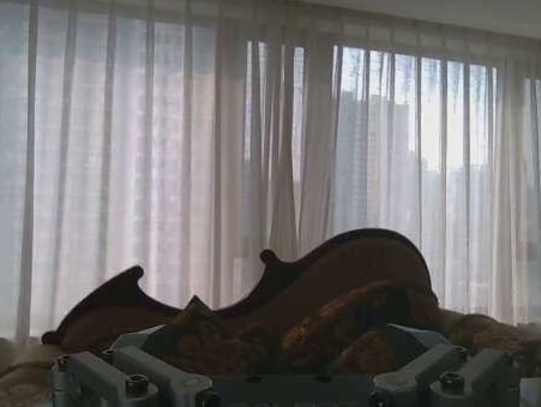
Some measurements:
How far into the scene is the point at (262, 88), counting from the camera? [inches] About 104.6in.
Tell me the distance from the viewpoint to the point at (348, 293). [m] About 1.918m.
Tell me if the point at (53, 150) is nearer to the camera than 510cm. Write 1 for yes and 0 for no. 1
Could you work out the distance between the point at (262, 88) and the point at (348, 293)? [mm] About 1299mm.
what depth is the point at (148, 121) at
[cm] About 247.5cm.
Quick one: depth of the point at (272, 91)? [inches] About 105.7in.
